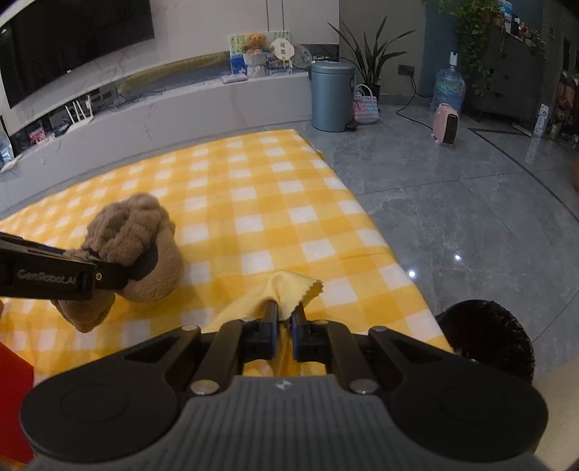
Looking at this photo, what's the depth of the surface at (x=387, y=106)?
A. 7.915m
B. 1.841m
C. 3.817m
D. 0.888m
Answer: B
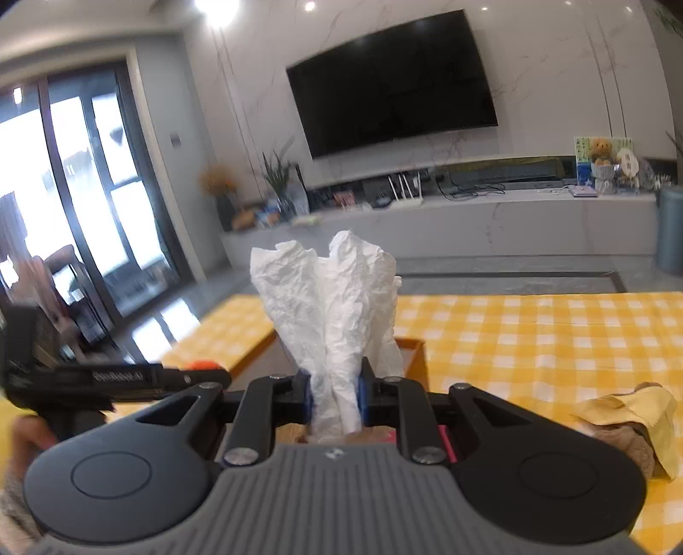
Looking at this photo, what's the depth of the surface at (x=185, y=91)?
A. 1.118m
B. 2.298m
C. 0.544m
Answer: B
